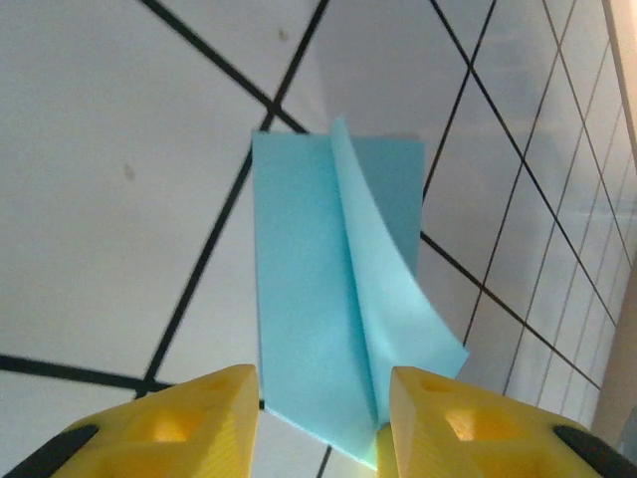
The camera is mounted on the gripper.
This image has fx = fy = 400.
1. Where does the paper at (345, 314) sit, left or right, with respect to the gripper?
Right.
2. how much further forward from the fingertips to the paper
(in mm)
Around 76 mm.
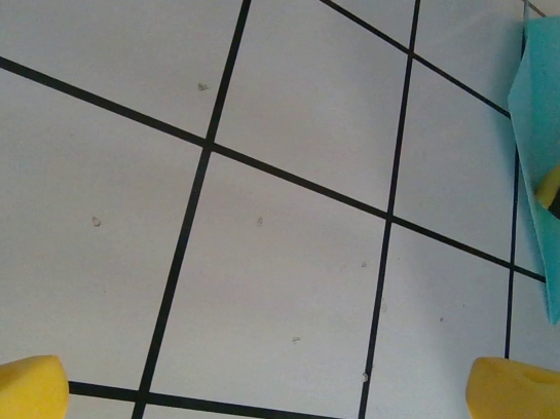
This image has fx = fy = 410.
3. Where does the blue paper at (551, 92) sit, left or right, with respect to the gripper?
Right.
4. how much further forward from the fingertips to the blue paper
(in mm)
Around 220 mm.
